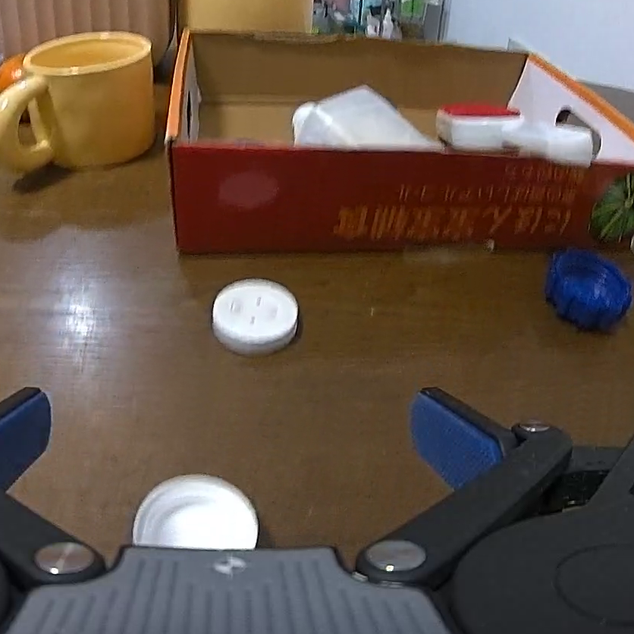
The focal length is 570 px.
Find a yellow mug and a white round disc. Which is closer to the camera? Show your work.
Yellow mug: pixel (83, 100), depth ≈ 36.5 cm
White round disc: pixel (255, 315), depth ≈ 26.5 cm
Comparison: 26.5 < 36.5
Closer to the camera: white round disc
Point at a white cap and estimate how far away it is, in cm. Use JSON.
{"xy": [194, 513], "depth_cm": 17.8}
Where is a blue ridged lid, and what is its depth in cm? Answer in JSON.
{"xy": [586, 290], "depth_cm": 27.9}
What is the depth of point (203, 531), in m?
0.172
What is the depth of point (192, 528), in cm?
17.3
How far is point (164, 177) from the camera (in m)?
0.390
